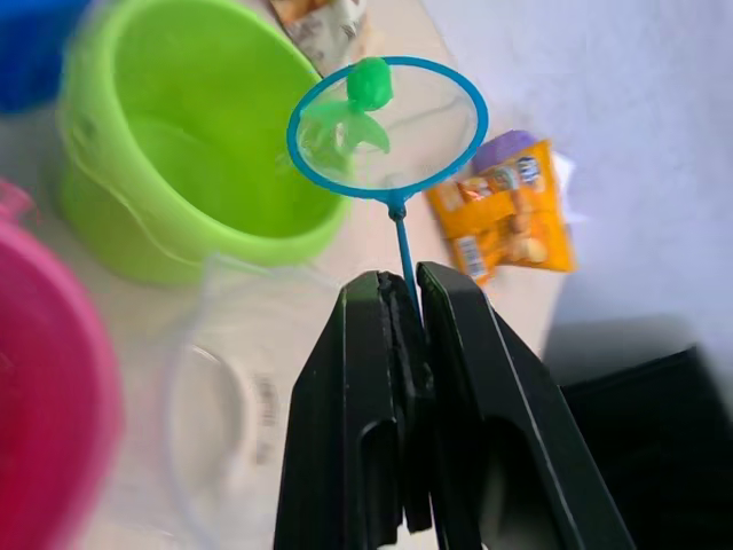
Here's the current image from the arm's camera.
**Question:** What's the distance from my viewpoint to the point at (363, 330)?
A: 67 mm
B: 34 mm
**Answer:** A: 67 mm

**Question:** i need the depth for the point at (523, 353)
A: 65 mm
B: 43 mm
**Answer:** A: 65 mm

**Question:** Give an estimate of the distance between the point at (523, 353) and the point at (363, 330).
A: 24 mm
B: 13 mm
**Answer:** A: 24 mm

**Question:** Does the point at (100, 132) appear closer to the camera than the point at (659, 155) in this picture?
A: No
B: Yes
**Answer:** B: Yes

